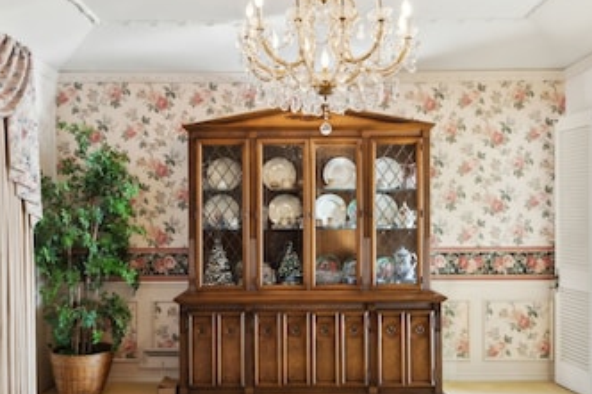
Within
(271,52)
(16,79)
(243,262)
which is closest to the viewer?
(271,52)

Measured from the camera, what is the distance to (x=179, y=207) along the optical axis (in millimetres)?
4866

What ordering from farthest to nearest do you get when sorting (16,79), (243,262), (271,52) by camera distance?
1. (243,262)
2. (16,79)
3. (271,52)

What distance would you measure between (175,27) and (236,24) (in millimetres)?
457

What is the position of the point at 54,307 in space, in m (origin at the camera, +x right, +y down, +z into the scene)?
(-1.80, 0.83, 4.52)

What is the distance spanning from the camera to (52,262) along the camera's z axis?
4.29 m

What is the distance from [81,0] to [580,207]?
3697 millimetres

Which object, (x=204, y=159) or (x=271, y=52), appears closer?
(x=271, y=52)

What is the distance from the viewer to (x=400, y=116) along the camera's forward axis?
15.9 feet

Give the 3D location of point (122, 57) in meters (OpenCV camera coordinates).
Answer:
(-1.32, -1.05, 4.66)

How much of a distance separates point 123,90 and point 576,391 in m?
4.13

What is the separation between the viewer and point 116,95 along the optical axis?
4864mm

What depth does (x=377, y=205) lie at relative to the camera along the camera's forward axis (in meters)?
4.56

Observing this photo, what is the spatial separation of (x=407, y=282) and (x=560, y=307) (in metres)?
1.26

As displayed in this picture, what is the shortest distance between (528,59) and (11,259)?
3.96 m

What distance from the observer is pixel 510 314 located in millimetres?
4932

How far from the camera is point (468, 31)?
14.6 feet

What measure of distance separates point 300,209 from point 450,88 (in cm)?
160

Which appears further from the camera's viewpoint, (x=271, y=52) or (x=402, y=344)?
(x=402, y=344)

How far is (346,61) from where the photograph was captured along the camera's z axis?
8.34 ft

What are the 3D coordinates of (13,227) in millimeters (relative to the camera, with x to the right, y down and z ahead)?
(-1734, 187, 3725)

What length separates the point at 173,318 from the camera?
4.84 metres

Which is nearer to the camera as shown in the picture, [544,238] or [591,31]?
[591,31]
